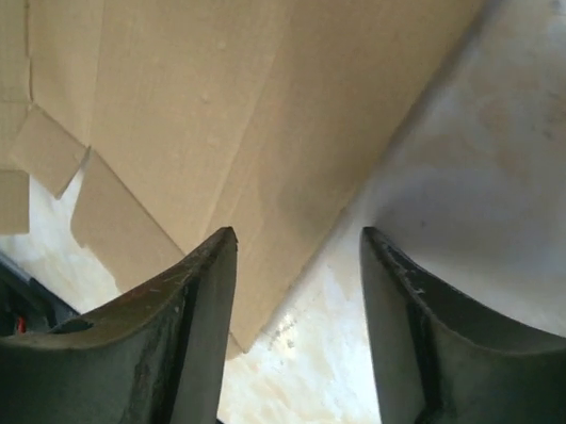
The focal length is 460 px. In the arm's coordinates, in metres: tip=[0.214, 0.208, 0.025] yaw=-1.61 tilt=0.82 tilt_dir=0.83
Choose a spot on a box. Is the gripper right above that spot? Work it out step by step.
Box: at (206, 50)
Spot straight below the gripper: (328, 217)
Offset right in the picture ≈ -0.056 m
Offset up in the picture ≈ 0.052 m
Picture right, in the arm's axes = (cos(yaw), sin(yaw)) = (cos(-1.61), sin(-1.61)) = (-0.039, -0.999)
Picture up, in the arm's axes = (-sin(yaw), cos(yaw)) = (0.999, -0.039)
Move = offset right × picture right + offset up × picture up = -0.056 × (-0.039, -0.999) + 0.052 × (0.999, -0.039) = (0.054, 0.054) m
Target = tip + move = (0.214, 0.208) + (0.054, 0.054) = (0.268, 0.262) m
Length of the move = √(0.054² + 0.054²) = 0.076 m
Lined up (within 0.02 m)? 0.076 ≥ 0.02, so no
